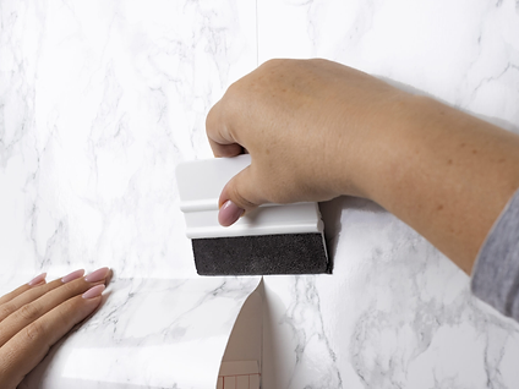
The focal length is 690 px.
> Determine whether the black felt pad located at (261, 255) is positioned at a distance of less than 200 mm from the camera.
no
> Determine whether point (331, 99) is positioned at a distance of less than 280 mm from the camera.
no
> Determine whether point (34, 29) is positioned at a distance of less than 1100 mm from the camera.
yes
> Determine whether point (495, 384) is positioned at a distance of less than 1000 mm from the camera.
yes
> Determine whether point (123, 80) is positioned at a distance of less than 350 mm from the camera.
no
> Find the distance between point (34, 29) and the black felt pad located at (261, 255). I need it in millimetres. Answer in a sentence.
A string stretched from point (34, 29) to the black felt pad located at (261, 255) would measure 308 mm.
